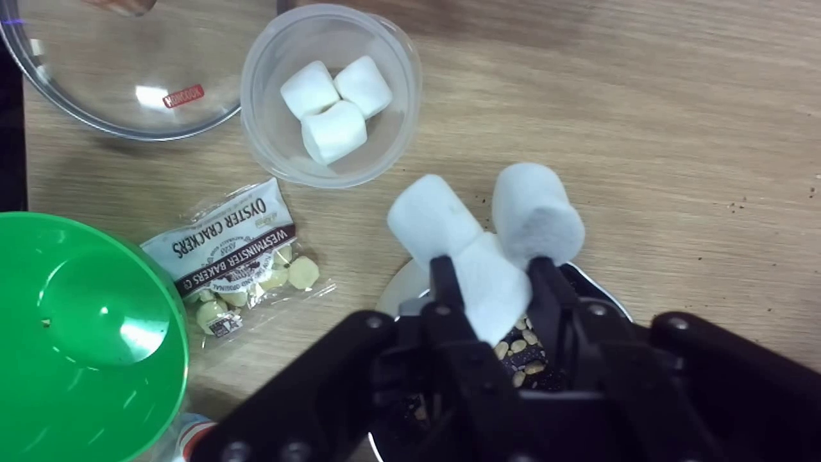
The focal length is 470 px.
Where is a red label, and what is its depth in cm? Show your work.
Location: (192, 94)
Edge pixels: (164, 103), (202, 89)
Size in pixels = √((202 − 164)² + (103 − 89)²) = 40 px
Physical size ≈ 2.4 cm
Distance = focal length × physical size ÷ size in pixels = 470 × 2.4 ÷ 40 = 28.2 cm
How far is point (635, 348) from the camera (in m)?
0.103
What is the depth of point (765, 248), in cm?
33.7
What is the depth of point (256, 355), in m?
0.332
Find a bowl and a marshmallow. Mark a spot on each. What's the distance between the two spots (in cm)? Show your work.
Bowl: pixel (331, 34), depth ≈ 23.9 cm
Marshmallow: pixel (360, 84), depth ≈ 24.6 cm
Difference across the image ≈ 2.7 cm
Depth difference = 24.6 − 23.9 = 0.7 cm
Straight-line distance = √(difference across the image² + depth difference²) = √(2.7² + 0.7²) = 2.8 cm
